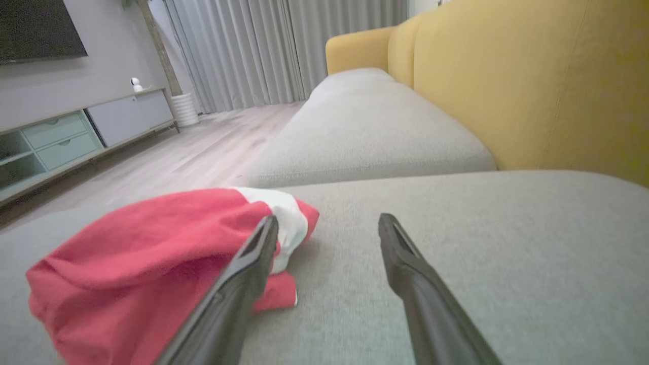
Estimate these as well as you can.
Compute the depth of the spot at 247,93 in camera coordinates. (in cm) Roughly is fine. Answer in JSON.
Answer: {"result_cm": 358}
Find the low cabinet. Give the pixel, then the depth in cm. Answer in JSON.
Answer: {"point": [76, 137], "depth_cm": 174}
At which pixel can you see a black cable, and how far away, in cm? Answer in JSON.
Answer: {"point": null, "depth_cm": null}
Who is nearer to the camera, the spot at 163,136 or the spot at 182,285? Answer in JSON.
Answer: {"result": "spot at 182,285"}
